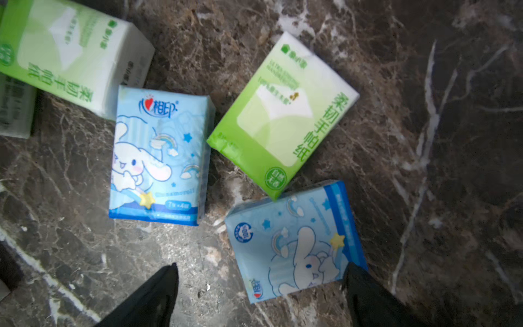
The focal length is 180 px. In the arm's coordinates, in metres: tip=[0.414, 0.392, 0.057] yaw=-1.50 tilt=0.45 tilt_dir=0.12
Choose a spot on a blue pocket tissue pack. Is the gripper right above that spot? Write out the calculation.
Blue pocket tissue pack: pixel (164, 121)
Where the gripper would land: (260, 260)
Gap right in the image ~ -0.055 m
Gap up in the image ~ 0.075 m
Image right, in the arm's axes = (cos(yaw), sin(yaw)) = (cos(-1.50), sin(-1.50)) = (0.071, -0.997)
Image up, in the arm's axes = (-sin(yaw), cos(yaw)) = (0.997, 0.071)
Move = gap right * image right + gap up * image up = -0.055 * (0.071, -0.997) + 0.075 * (0.997, 0.071) = (0.071, 0.060) m
Target = tip + move = (0.414, 0.392) + (0.071, 0.060) = (0.485, 0.452) m
Distance to move = sqrt(0.071**2 + 0.060**2) = 0.093 m
Lined up (within 0.02 m)? 0.093 >= 0.02, so no
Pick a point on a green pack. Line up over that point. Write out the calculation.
Green pack: pixel (295, 99)
Where the gripper would land: (260, 260)
Gap right in the image ~ 0.018 m
Gap up in the image ~ 0.085 m
Image right, in the arm's axes = (cos(yaw), sin(yaw)) = (cos(-1.50), sin(-1.50)) = (0.071, -0.997)
Image up, in the arm's axes = (-sin(yaw), cos(yaw)) = (0.997, 0.071)
Move = gap right * image right + gap up * image up = 0.018 * (0.071, -0.997) + 0.085 * (0.997, 0.071) = (0.086, -0.012) m
Target = tip + move = (0.414, 0.392) + (0.086, -0.012) = (0.500, 0.380) m
Distance to move = sqrt(0.086**2 + (-0.012)**2) = 0.087 m
Lined up before moving (within 0.02 m)? 0.087 >= 0.02, so no
